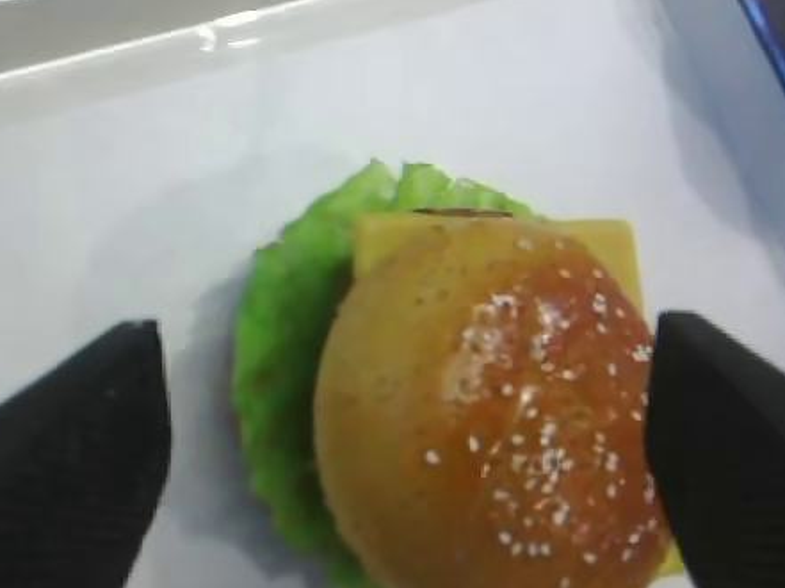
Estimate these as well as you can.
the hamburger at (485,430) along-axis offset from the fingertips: 36 millimeters
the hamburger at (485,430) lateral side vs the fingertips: right
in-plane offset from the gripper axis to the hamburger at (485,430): right by 15 millimeters, then down by 29 millimeters
